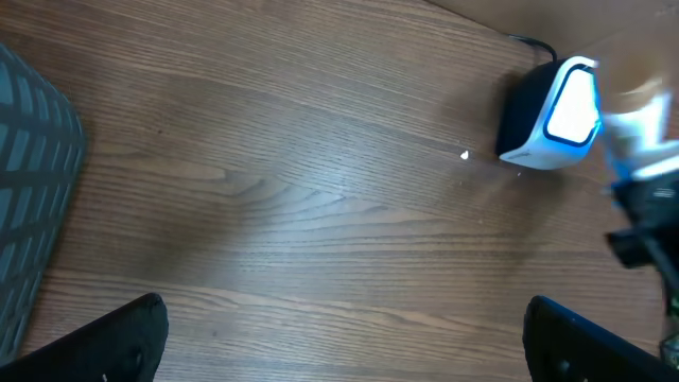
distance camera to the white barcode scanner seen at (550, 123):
38.9 centimeters
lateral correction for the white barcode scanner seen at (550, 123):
right
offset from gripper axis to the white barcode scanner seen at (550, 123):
right 23.7 centimeters, down 2.9 centimeters
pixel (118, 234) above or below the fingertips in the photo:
above
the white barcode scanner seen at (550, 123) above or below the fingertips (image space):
above
